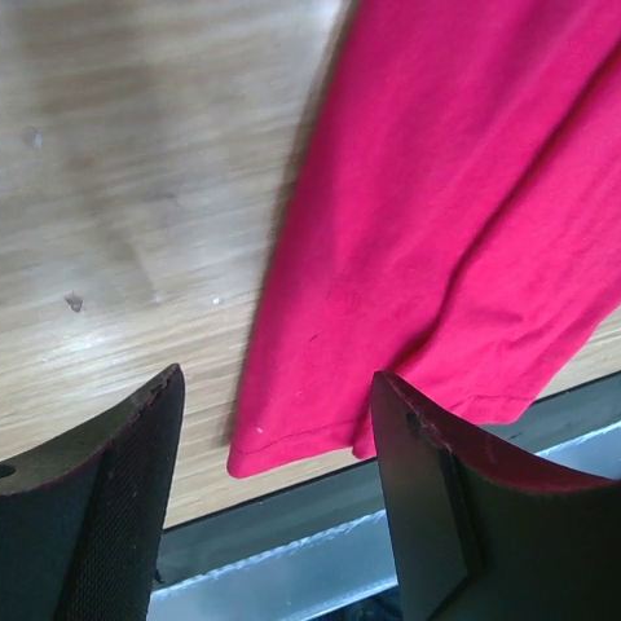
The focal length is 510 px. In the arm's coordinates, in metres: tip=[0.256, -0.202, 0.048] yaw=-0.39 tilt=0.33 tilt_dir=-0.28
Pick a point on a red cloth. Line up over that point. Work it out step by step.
Red cloth: at (502, 174)
Spot straight below the gripper: (246, 290)
Gap right in the picture ≈ 0.089 m
Gap up in the picture ≈ 0.031 m
Picture right, in the arm's axes = (cos(yaw), sin(yaw)) = (cos(-0.39), sin(-0.39)) = (0.925, -0.380)
Picture up, in the arm's axes = (-sin(yaw), cos(yaw)) = (0.380, 0.925)
Move = gap right × picture right + gap up × picture up = 0.089 × (0.925, -0.380) + 0.031 × (0.380, 0.925) = (0.094, -0.005) m
Target = tip + move = (0.256, -0.202) + (0.094, -0.005) = (0.350, -0.207) m
Length of the move = √(0.094² + (-0.005)²) = 0.094 m
Already lined up (within 0.02 m)? 0.094 ≥ 0.02, so no
